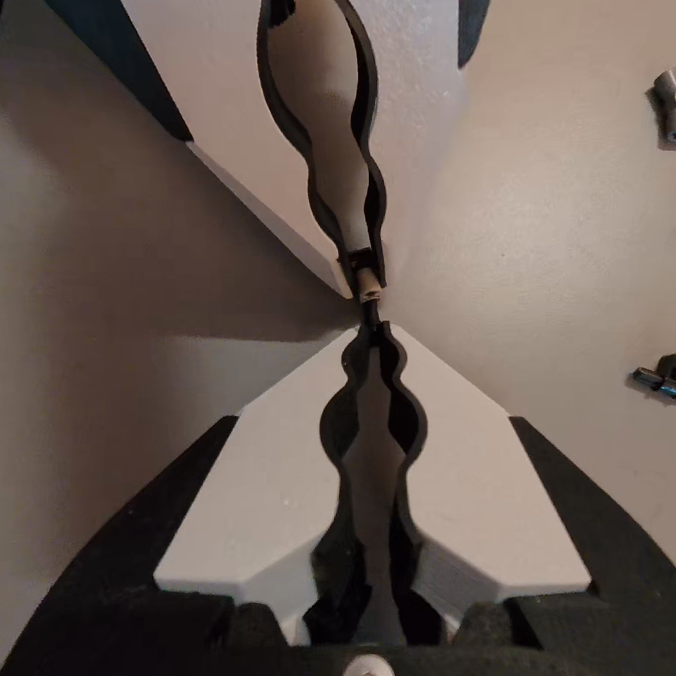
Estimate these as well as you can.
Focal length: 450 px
**depth from camera for pixel column 549, row 492
A rough figure will do. Write numbers in words.**
Seven centimetres

**i need the depth for pixel column 214, row 266
A rough figure will do. Write numbers in words.**
Seventeen centimetres

**Estimate the distance between the camera and pixel column 608, row 334. A rough figure will do. Write numbers in words.**
Fifteen centimetres

**From this vantage point, how far off is pixel column 536, row 211? A rough figure will do. Write numbers in words.**
Sixteen centimetres

**What is the distance between the camera and pixel column 300, row 180? A rough figure will do. Write numbers in words.**
Eleven centimetres

**how far away is pixel column 419, row 455 from the camera in this shot
A rough figure will do. Write numbers in words.**
Eight centimetres

**Looking at this photo, what's the depth of pixel column 200, row 413? A rough figure will do. Write numbers in words.**
Sixteen centimetres

